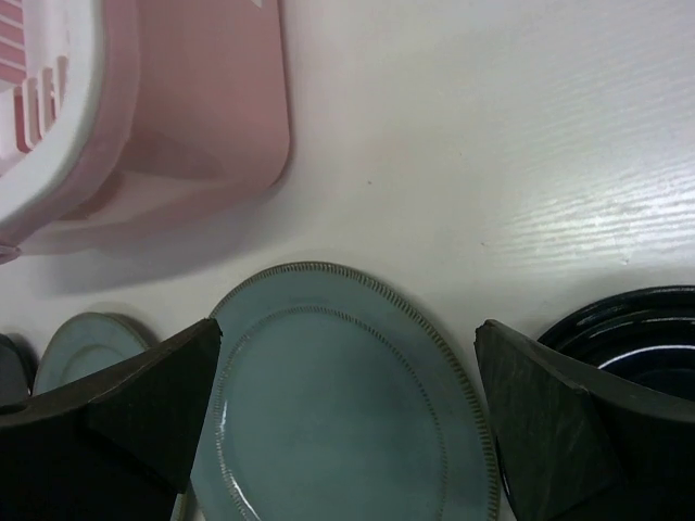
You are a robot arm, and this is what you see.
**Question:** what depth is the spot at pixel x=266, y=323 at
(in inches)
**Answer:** 11 in

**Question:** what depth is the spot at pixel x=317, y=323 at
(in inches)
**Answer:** 10 in

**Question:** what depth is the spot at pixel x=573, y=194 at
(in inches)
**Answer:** 8 in

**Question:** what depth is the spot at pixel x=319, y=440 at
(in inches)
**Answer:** 10 in

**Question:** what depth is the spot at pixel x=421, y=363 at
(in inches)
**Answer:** 9 in

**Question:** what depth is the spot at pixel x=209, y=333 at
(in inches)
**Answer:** 5 in

